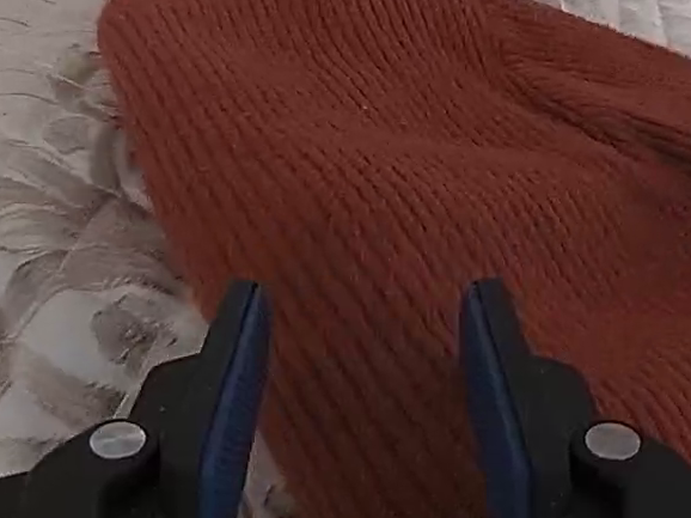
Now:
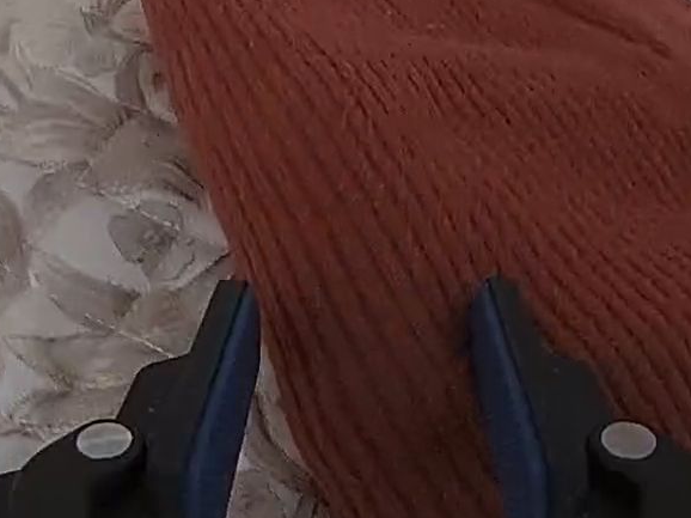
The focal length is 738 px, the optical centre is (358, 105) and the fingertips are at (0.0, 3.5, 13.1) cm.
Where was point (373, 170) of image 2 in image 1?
[358, 266]
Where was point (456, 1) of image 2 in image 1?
[429, 97]
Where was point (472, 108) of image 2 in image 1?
[451, 208]
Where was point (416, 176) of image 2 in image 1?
[402, 273]
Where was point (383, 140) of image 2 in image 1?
[367, 236]
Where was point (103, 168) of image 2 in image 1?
[81, 258]
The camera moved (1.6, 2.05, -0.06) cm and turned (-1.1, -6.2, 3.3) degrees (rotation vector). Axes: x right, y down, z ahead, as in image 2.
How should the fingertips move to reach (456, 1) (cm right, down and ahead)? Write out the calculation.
Match in image 1: (429, 97)
Lens distortion: small
With the camera's turn undone = (429, 97) rotated by (1.1, 6.2, -3.3) degrees = (510, 76)
Disparity in y = 76 - 1 = 75 px
Pixels from centre = 76 - 105 = -29 px
Depth = (focal length * move down - pixels from centre * move ahead) / disparity = (738 * 2.05 - (-29) * (-0.06)) / 75 = (1512.9 - 1.74) / 75 = 1511.16 / 75 = 20.1 cm
Right of the camera = (x - centre x) * depth / focal length = (456 - 358) * 20.1 / 738 = 2.7 cm
Down from the camera = (y - centre y) * depth / focal length = (1 - 105) * 20.1 / 738 = -2.8 cm
From the fingertips = (right, down, depth) - fingertips = (2.7, -2.8, 20.1) - (0.0, 3.5, 13.1) = (2.7, -6.3, 7.0) cm
Between the fingers? no
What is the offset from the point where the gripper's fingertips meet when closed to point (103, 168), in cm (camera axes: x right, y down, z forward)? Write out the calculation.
Match in image 1: (81, 258)
Lens distortion: too large to triangulate
Estimated depth: about 16.5 cm
Right of the camera: about -6.0 cm
Down from the camera: about 1.5 cm
From the fingertips = (right, down, depth) - fingertips = (-6.0, 1.5, 16.5) - (0.0, 3.5, 13.1) = (-6.0, -2.0, 3.4) cm
Between the fingers? no
